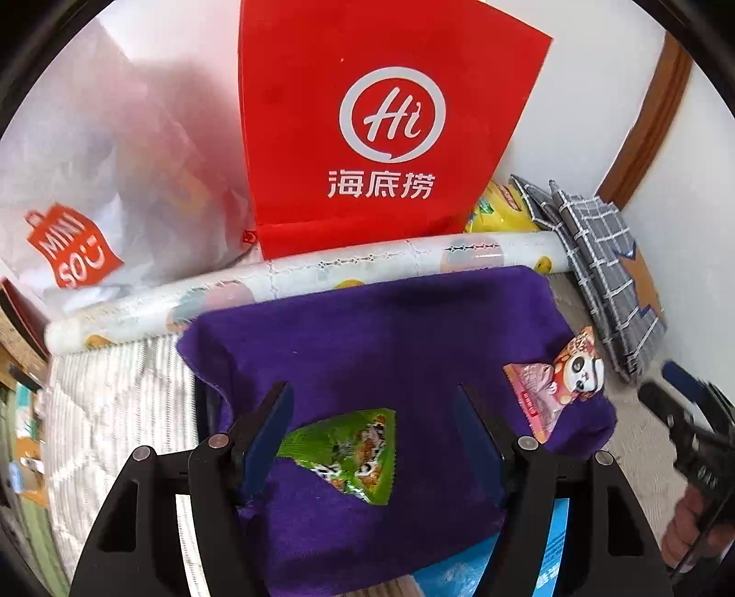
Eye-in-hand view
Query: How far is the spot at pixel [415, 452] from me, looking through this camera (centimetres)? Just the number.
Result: 18.8
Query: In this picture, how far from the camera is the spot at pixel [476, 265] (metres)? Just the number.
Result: 0.262
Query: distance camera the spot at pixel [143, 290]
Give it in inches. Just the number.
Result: 7.2
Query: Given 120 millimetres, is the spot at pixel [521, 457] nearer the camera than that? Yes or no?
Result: yes
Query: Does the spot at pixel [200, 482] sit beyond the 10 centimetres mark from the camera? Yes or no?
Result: no
